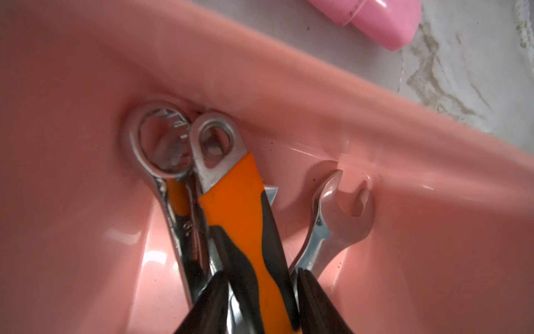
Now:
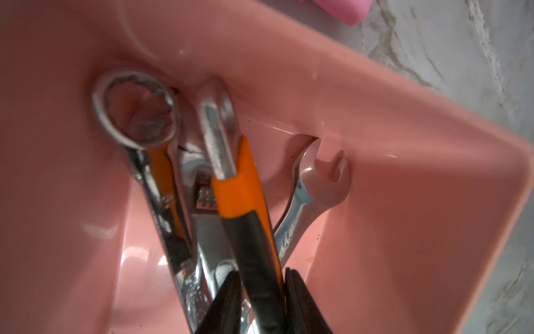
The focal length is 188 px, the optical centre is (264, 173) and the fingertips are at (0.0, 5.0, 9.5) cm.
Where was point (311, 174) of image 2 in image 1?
[331, 206]
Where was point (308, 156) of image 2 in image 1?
[329, 186]
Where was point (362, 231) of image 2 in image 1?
[389, 274]
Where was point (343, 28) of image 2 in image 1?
[382, 53]
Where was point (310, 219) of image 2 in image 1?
[330, 256]
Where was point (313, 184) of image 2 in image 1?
[332, 218]
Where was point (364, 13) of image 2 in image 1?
[409, 38]
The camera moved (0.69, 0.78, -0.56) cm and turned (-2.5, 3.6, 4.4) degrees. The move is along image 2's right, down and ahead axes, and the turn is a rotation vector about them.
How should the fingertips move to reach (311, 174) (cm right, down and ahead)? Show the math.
In image 1: (331, 206)
Lens distortion: small, but non-square pixels can throw off triangulation
Depth by eye ≈ 12.2 cm
Right of the camera = (x - centre x) × depth / focal length = (311 - 264) × 12.2 / 188 = 3.0 cm
Down from the camera = (y - centre y) × depth / focal length = (174 - 173) × 12.2 / 188 = 0.1 cm
Offset = (right, down, depth) - fingertips = (3.0, 0.1, 12.2) - (0.0, 5.0, 9.5) = (3.0, -4.9, 2.7) cm
Is that point where the fingertips would close? no
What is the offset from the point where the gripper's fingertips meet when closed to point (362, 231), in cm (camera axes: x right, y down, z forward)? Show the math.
In image 1: (389, 274)
Lens distortion: small, but non-square pixels can throw off triangulation
Depth by eye ≈ 10.8 cm
Right of the camera ≈ 5.7 cm
Down from the camera ≈ 3.1 cm
Offset = (right, down, depth) - fingertips = (5.7, 3.1, 10.8) - (0.0, 5.0, 9.5) = (5.7, -1.9, 1.3) cm
Is that point where the fingertips would close? no
